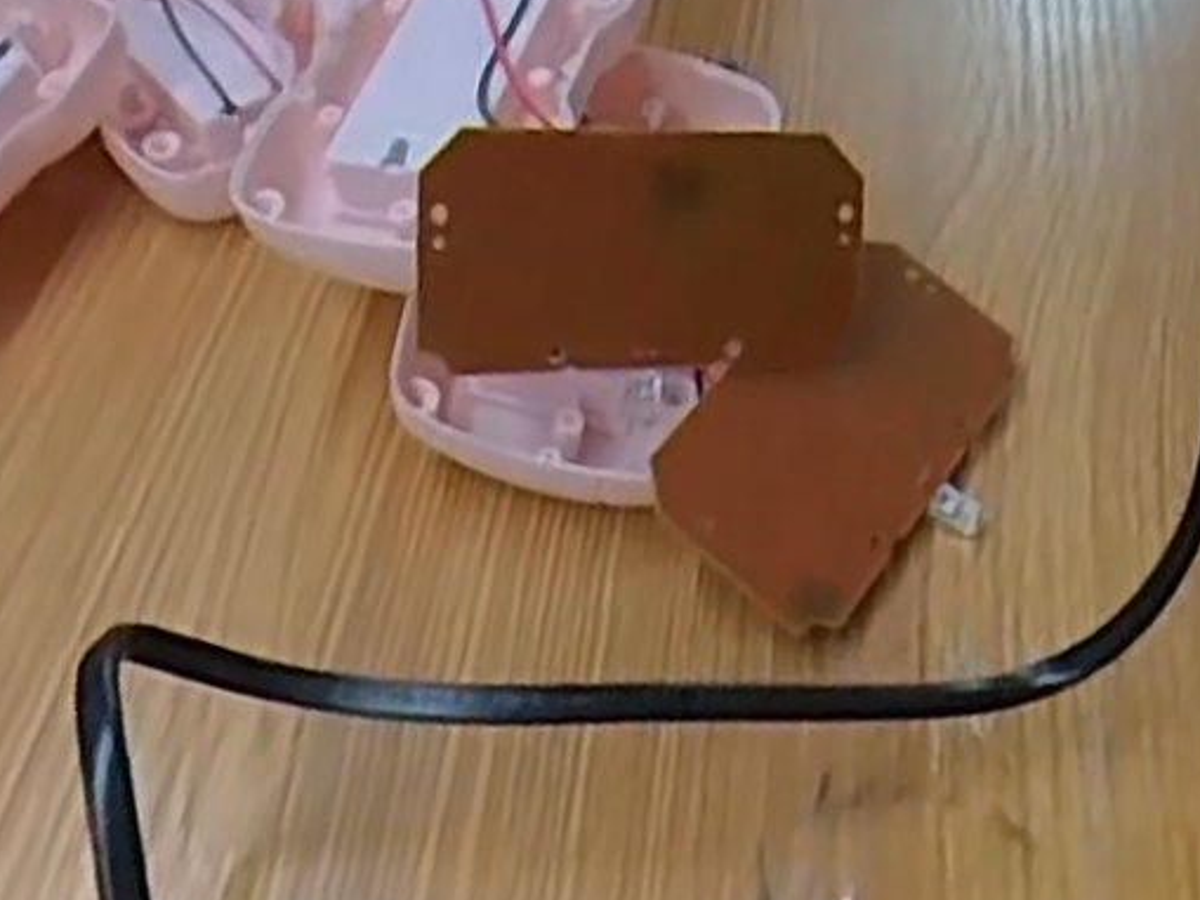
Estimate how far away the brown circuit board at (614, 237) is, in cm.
26.2
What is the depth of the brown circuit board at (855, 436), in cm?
26.9
